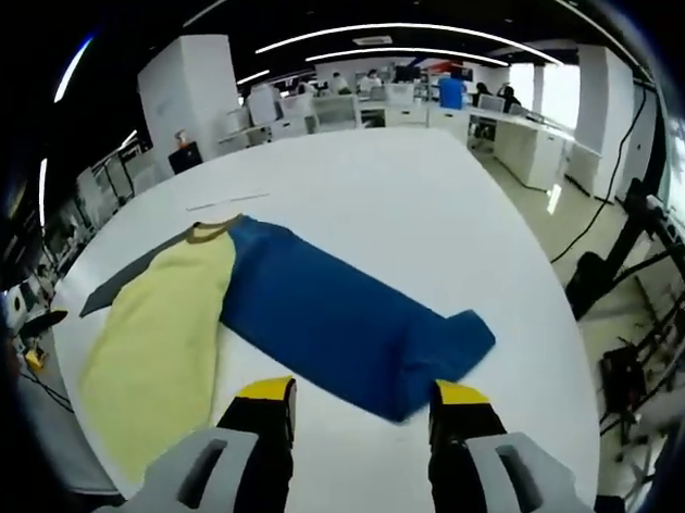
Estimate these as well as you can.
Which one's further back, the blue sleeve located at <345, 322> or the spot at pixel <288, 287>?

The spot at pixel <288, 287>

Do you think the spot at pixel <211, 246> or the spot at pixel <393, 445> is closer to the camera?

The spot at pixel <393, 445>

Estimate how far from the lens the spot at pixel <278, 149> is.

About 790 millimeters

